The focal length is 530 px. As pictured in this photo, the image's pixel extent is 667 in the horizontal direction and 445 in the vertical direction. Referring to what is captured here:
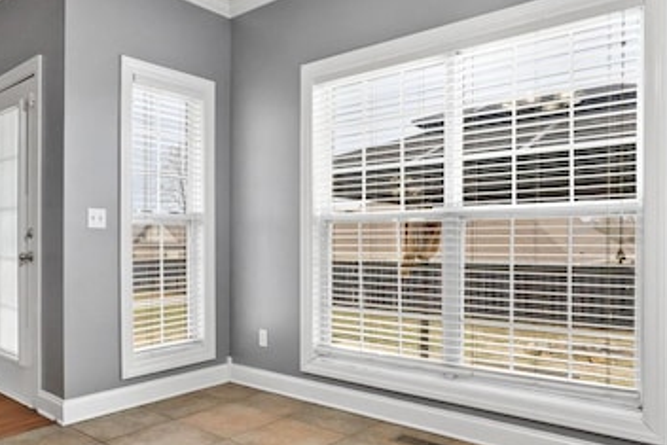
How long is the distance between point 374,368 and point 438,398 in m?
0.45

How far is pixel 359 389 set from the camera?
3.25m

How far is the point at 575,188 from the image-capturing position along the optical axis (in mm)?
2605

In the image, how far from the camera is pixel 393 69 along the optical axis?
3220 mm

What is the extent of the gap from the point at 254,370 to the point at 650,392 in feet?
7.93

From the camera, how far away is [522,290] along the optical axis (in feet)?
8.93

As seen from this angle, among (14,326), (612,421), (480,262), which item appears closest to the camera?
(612,421)

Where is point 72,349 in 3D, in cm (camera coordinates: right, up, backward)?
(-154, -75, -298)

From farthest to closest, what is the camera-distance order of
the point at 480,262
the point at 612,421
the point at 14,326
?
the point at 14,326
the point at 480,262
the point at 612,421

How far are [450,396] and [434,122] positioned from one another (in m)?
1.51

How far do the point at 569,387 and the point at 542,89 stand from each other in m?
1.44

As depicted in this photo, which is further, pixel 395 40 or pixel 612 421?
pixel 395 40

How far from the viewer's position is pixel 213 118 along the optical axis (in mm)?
3869

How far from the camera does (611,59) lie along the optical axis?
256cm

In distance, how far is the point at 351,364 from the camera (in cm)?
330

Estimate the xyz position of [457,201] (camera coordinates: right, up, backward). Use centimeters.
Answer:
(66, 11, -296)

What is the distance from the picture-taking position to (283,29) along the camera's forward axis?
3.75 m

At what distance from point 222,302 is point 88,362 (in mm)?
1095

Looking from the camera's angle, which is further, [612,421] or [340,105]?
[340,105]

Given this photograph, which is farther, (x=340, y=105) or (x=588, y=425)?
(x=340, y=105)

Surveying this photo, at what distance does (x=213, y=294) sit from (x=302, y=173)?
1117 mm

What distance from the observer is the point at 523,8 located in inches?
108

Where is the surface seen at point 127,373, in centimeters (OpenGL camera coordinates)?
(-131, -96, -322)
